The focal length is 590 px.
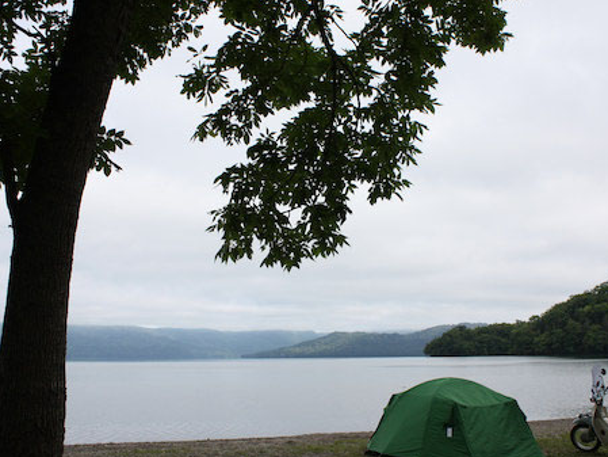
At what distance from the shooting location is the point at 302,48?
9.16m

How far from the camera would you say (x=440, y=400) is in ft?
43.5

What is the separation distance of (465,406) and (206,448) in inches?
316

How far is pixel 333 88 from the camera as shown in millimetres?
9090

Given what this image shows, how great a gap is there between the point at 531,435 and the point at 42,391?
38.5 ft

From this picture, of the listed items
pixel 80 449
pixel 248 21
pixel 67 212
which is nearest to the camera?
pixel 67 212

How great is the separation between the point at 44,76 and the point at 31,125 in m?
2.91

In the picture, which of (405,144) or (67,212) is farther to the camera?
(405,144)

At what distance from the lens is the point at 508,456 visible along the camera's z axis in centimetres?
1291

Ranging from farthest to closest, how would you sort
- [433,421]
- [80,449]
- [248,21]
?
[80,449]
[433,421]
[248,21]

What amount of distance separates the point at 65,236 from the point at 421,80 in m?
5.68

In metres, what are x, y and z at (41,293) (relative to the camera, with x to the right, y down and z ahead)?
(-2.10, 0.52, 4.84)

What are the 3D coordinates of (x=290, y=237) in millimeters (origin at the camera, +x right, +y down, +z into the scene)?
(-202, 142, 9123)

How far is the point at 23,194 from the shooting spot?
509cm

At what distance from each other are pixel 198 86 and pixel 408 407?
9.02 meters

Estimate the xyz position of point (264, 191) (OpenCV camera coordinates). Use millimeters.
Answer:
(-595, -565, 9088)

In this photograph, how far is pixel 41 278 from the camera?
4.85 meters

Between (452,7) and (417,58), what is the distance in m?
0.87

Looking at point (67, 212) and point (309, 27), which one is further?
point (309, 27)

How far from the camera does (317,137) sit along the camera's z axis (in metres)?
9.46

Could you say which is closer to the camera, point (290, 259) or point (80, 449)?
point (290, 259)

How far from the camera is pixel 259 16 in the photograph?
878 cm

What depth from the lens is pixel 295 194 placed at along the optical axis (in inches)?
359
